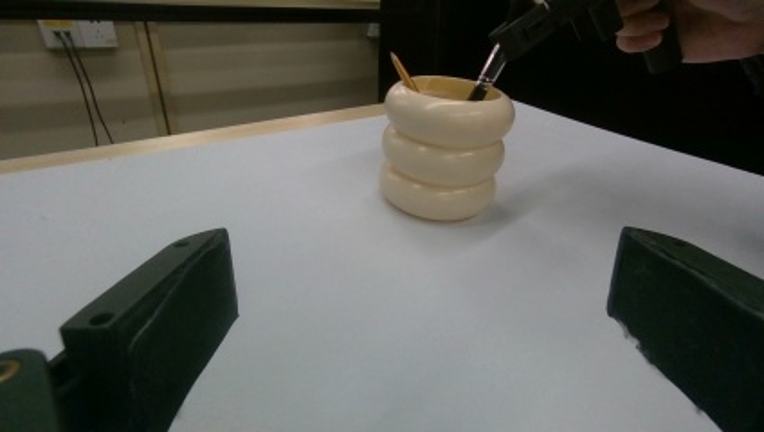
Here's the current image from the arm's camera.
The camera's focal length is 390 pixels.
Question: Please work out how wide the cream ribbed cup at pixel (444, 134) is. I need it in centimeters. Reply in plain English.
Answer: The width of the cream ribbed cup at pixel (444, 134) is 9.6 centimeters.

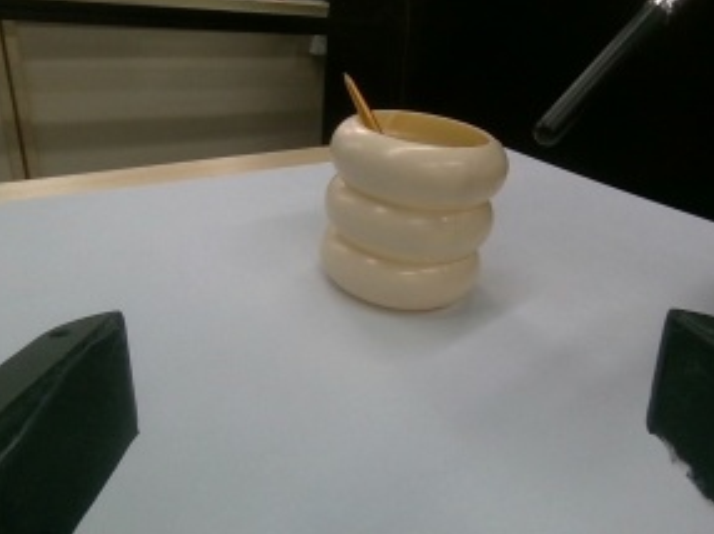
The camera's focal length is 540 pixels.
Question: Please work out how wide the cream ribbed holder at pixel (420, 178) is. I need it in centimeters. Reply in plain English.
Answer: The width of the cream ribbed holder at pixel (420, 178) is 9.5 centimeters.

